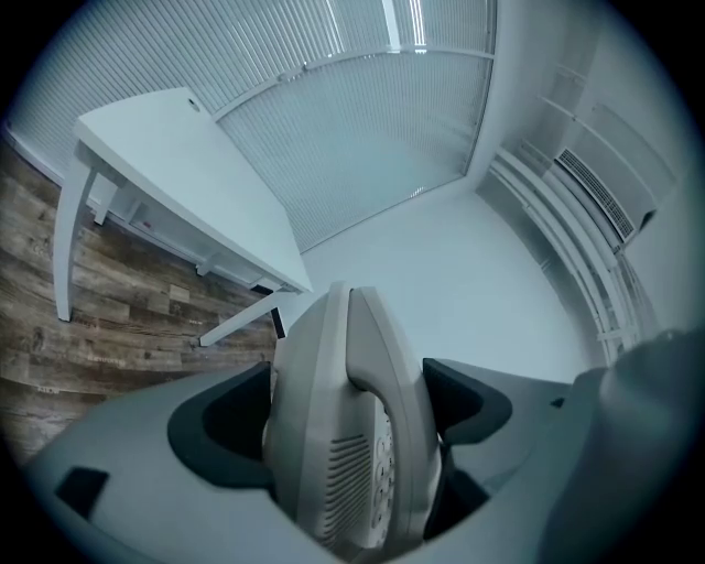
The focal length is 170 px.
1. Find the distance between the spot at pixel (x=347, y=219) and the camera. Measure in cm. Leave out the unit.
130.5
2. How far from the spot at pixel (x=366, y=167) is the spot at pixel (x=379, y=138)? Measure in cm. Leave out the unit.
20.5
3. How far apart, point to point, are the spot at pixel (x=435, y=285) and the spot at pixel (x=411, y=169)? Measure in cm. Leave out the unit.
92.5
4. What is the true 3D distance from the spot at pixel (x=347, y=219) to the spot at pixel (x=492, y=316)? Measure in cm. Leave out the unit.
144.2
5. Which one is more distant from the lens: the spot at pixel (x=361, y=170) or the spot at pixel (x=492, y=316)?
spot at pixel (x=492, y=316)
